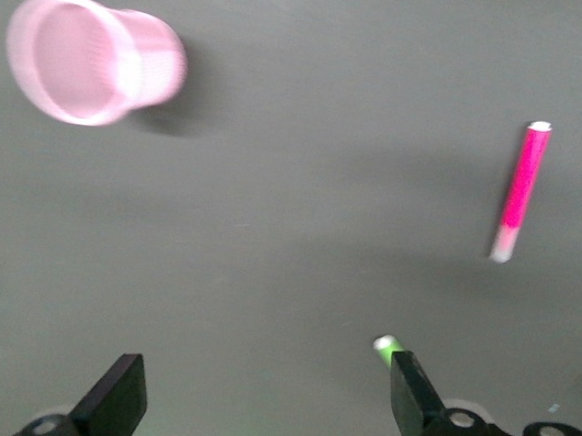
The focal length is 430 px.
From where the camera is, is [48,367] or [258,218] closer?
[258,218]

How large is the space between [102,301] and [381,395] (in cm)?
35.1

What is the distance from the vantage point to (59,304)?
0.523 m

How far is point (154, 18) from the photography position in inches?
14.84

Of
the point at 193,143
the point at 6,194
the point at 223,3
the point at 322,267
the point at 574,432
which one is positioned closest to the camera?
the point at 574,432

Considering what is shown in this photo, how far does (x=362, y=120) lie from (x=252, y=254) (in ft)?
0.590

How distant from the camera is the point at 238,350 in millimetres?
506

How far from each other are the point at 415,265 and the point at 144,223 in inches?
11.42

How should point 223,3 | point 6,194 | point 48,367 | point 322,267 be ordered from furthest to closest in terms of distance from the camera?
point 48,367
point 6,194
point 322,267
point 223,3

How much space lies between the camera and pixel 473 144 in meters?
0.379

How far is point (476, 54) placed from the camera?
13.89 inches

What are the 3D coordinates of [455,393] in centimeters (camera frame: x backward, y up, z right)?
(-48.1, -20.1, 18.8)

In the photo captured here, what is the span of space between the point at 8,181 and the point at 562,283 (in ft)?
1.944

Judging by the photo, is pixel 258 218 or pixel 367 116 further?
pixel 258 218

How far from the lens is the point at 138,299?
501 mm

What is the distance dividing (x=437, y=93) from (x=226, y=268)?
10.81 inches

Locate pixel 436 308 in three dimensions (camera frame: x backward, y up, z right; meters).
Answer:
(-0.445, -0.095, 0.153)

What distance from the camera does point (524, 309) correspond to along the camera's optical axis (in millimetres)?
430

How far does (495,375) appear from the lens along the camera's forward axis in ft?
1.520

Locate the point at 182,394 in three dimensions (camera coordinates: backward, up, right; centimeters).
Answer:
(-54.6, -22.8, -13.9)

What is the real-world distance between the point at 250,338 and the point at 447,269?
234 millimetres

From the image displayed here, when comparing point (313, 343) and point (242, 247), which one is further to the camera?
point (313, 343)

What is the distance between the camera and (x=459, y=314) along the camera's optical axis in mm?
443
